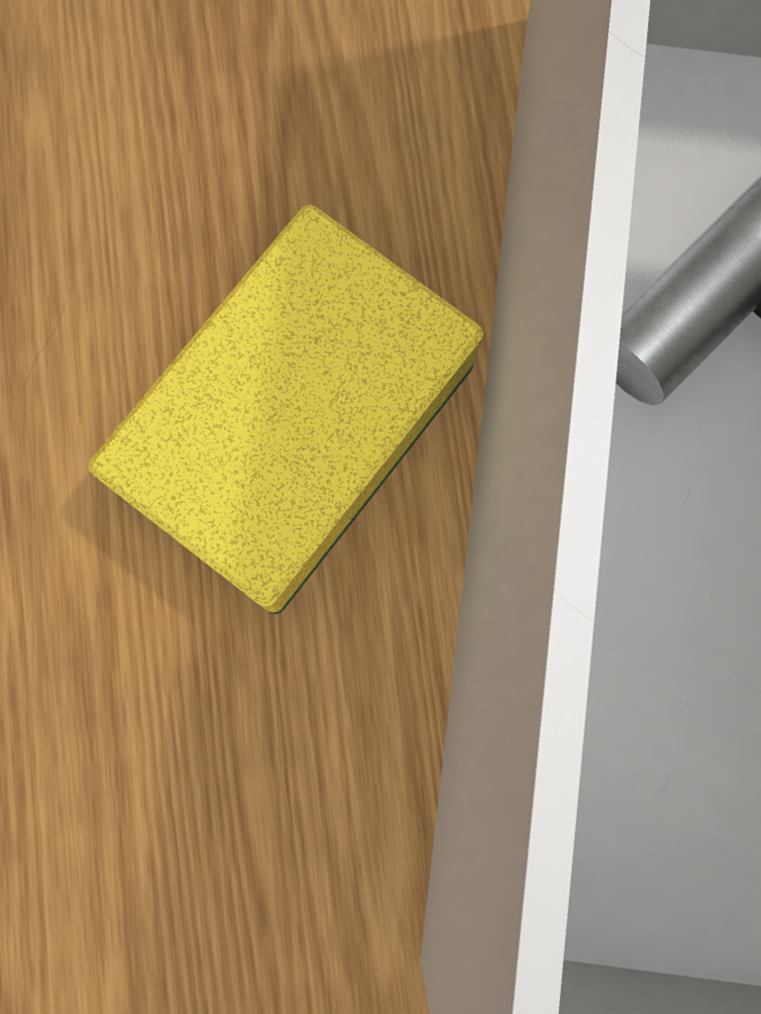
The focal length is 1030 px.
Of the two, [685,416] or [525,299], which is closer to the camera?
[525,299]

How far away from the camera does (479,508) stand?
289 mm

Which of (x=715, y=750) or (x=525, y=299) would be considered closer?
(x=525, y=299)

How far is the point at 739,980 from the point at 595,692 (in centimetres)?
8.9

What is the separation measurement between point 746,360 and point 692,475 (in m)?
0.04

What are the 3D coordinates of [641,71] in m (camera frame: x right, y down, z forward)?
(0.040, -0.066, 0.157)

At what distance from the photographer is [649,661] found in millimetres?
307

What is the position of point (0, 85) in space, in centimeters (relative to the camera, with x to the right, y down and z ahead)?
(-12.5, -13.9, 34.1)

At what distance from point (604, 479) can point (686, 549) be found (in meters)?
0.18

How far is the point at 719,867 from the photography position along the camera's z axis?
11.69 inches

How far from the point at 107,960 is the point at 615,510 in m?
0.20

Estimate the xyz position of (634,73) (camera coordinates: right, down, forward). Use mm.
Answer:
(39, -66, 157)

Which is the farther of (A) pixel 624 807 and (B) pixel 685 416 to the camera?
(B) pixel 685 416

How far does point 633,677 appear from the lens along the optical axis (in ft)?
1.00

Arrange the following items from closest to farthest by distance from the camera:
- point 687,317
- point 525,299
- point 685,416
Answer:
1. point 525,299
2. point 687,317
3. point 685,416

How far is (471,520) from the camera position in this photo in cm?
31.3

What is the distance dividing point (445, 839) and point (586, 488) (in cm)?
14.7

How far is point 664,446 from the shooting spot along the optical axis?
0.32 metres

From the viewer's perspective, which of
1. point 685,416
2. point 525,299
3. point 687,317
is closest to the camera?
point 525,299

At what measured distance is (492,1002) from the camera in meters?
0.15

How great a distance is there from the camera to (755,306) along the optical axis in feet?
1.02

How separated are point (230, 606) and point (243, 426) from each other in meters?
0.06

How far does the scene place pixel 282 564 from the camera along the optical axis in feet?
0.93
